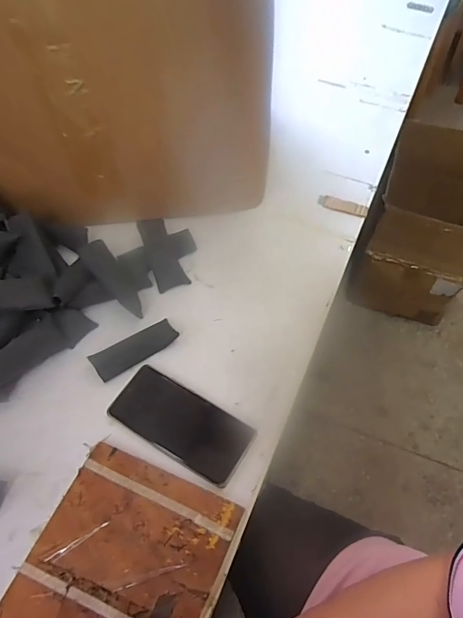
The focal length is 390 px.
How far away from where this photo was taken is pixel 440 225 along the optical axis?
1.046 metres

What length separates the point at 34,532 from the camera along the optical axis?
0.403 m

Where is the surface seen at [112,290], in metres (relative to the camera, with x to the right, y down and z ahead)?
(-0.148, -0.017, 0.527)

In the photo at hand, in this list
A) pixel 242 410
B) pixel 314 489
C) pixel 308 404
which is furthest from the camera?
pixel 308 404

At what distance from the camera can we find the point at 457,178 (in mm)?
1355

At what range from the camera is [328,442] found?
115.2 cm

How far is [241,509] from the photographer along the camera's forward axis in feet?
1.288

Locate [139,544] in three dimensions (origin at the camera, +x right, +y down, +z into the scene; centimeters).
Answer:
(-9.1, 24.0, 37.6)

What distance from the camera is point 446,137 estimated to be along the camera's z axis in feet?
4.338

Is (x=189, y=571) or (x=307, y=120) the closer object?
(x=189, y=571)

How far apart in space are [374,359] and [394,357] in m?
0.075

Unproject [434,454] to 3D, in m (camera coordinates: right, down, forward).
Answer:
(0.642, 0.461, 1.125)

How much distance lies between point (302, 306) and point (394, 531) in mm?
885

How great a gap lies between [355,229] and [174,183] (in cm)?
26.6

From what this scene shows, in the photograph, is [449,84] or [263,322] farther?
[449,84]

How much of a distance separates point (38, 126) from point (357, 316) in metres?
1.150

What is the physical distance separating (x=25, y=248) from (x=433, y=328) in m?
1.301

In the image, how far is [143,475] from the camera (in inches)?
16.25

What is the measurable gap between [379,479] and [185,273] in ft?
3.040

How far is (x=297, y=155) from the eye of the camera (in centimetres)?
68.6

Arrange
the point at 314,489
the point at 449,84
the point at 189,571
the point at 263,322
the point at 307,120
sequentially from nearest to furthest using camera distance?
the point at 189,571
the point at 263,322
the point at 307,120
the point at 314,489
the point at 449,84

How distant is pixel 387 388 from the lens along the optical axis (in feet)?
4.091

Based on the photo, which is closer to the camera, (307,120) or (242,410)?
(242,410)
